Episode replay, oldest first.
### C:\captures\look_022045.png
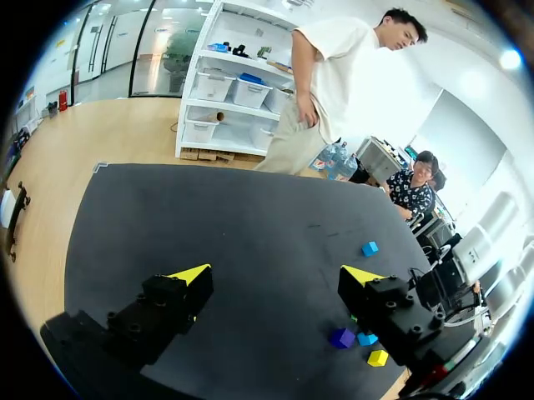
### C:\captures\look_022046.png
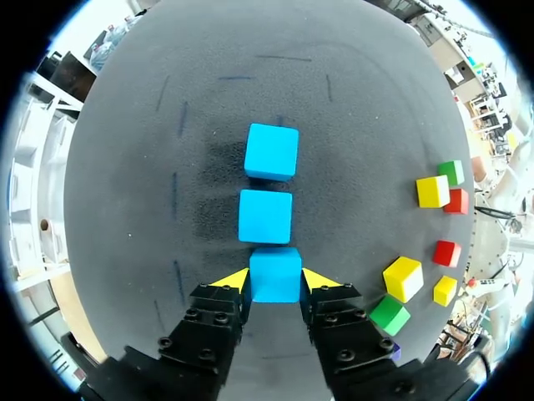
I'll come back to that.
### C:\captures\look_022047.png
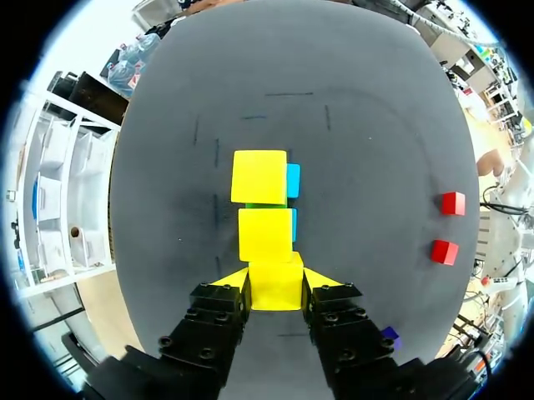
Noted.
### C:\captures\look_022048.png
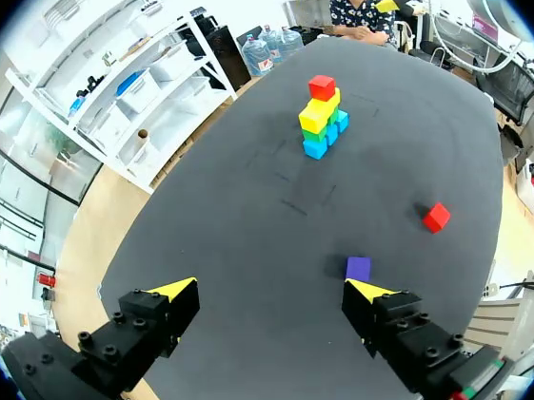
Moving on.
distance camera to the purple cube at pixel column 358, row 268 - 21.9 centimetres.
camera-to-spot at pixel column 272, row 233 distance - 30.5 centimetres.
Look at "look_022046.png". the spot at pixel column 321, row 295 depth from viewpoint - 7.4 centimetres.
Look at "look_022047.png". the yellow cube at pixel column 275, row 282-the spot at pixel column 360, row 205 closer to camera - The yellow cube at pixel column 275, row 282.
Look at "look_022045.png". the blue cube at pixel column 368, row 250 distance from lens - 41.5 centimetres.
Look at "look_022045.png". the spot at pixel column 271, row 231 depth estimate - 35.4 centimetres.
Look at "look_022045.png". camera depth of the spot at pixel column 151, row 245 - 22.6 centimetres.
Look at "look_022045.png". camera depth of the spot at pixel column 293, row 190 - 47.5 centimetres.
